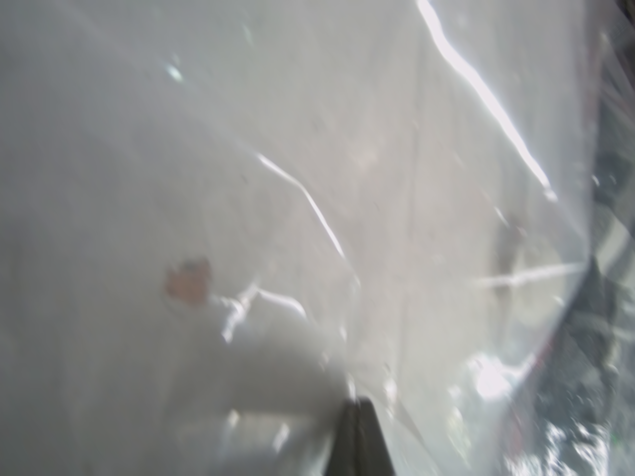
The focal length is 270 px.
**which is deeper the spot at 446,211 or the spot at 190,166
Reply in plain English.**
My answer is the spot at 446,211.

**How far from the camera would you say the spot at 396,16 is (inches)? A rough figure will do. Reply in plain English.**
I'd say 3 inches.

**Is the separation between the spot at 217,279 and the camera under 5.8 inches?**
yep

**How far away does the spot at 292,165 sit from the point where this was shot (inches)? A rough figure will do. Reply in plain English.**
It's 3 inches away.

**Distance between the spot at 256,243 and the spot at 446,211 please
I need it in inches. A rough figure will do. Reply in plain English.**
~3 inches

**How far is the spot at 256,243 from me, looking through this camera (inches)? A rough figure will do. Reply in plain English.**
It's 3 inches away.

